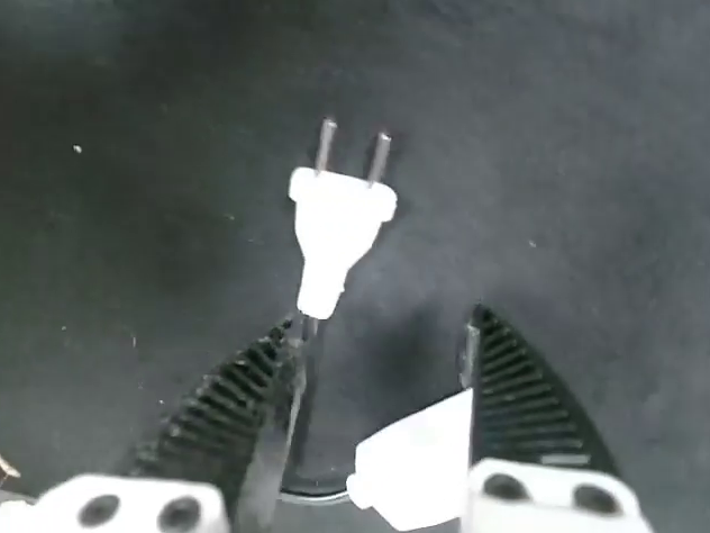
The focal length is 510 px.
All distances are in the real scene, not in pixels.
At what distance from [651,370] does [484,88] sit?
10.1 cm

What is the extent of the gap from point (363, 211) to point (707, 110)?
84 mm

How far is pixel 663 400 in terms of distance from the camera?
162 mm

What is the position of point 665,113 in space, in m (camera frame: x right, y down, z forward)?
(0.073, -0.036, 0.120)

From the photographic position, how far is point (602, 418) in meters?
0.166

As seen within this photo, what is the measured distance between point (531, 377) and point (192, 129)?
0.096m

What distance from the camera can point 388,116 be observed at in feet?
0.401

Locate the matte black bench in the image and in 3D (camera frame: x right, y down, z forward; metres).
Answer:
[579, 131], at (0.053, -0.032, 0.123)

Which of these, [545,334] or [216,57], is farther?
[545,334]

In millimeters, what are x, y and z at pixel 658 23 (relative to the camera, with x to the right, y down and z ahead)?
(66, -53, 111)

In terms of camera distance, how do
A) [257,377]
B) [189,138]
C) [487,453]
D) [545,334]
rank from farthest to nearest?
[545,334], [189,138], [257,377], [487,453]

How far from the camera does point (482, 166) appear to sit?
0.128m

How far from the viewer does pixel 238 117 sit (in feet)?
0.404

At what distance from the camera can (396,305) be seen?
0.148 m

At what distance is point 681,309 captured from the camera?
0.146m

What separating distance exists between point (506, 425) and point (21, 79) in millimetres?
131

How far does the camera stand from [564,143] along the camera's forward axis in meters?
0.124

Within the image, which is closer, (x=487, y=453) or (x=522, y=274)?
(x=487, y=453)
